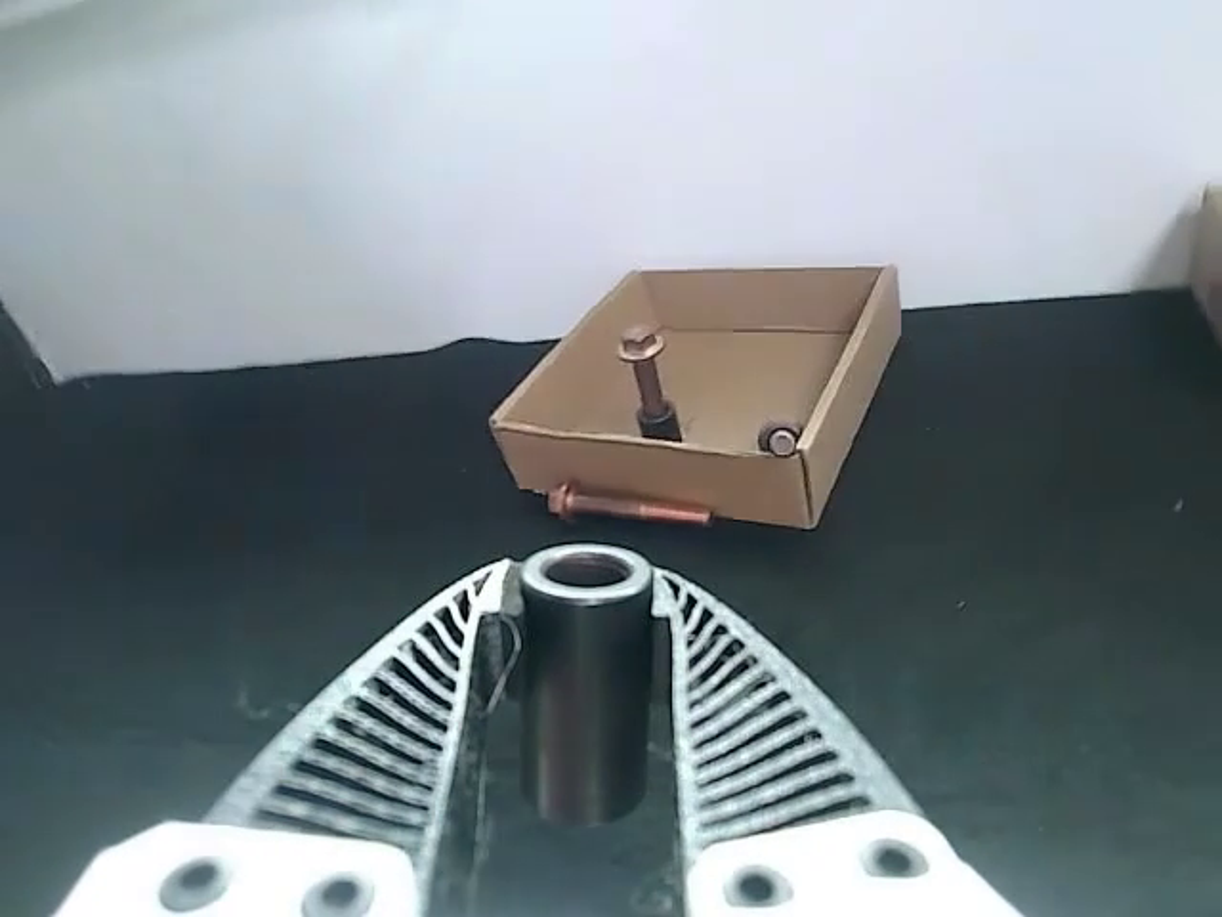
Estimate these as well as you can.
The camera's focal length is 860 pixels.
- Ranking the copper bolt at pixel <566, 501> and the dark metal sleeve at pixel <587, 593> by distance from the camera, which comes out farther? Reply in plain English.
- Checking the copper bolt at pixel <566, 501> against the dark metal sleeve at pixel <587, 593>, the farther from the camera turns out to be the copper bolt.
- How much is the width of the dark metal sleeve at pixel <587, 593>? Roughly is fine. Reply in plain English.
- Width-wise, the dark metal sleeve at pixel <587, 593> comes in at 0.02 m.
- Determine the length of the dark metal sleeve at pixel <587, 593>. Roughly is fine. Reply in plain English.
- Tip to tip, the dark metal sleeve at pixel <587, 593> measures about 0.04 m.
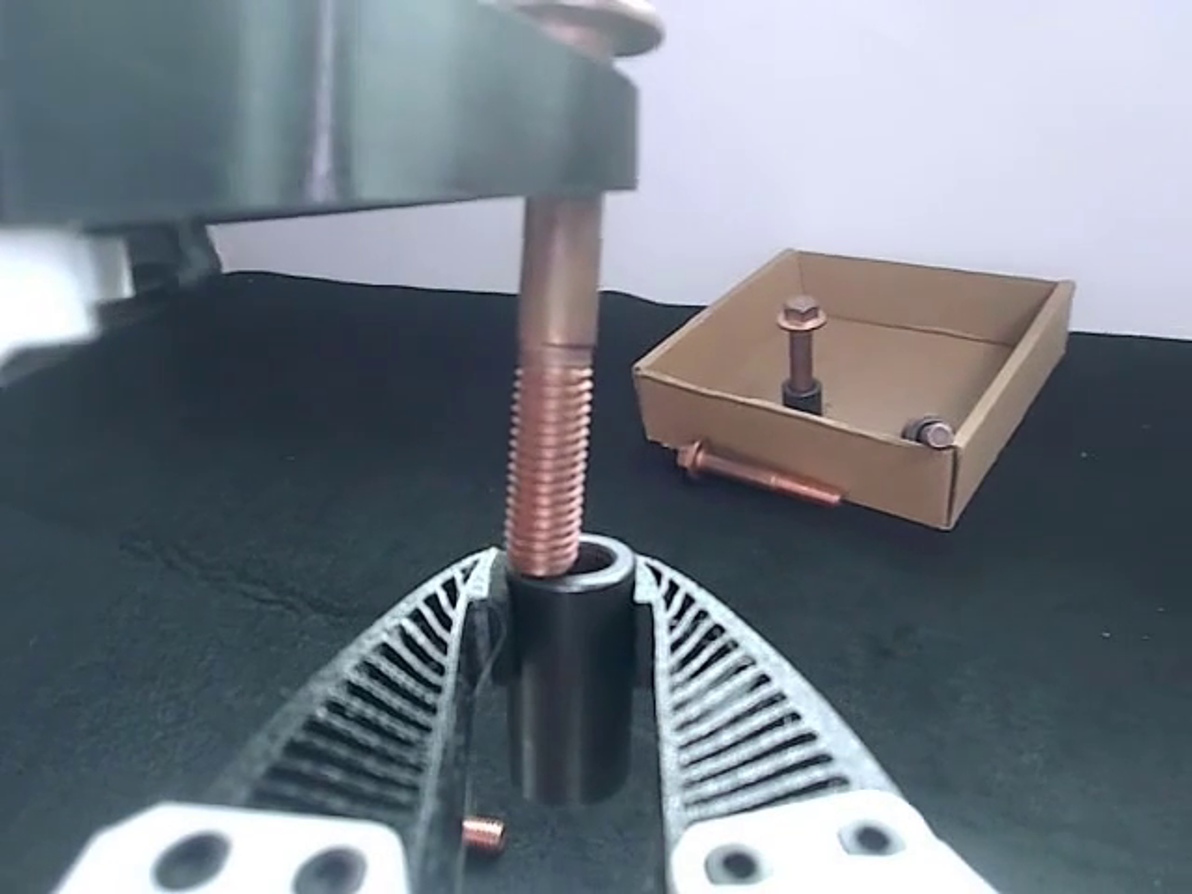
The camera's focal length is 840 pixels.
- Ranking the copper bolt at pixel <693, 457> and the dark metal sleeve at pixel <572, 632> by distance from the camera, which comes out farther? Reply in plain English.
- Checking the copper bolt at pixel <693, 457> against the dark metal sleeve at pixel <572, 632>, the farther from the camera turns out to be the copper bolt.
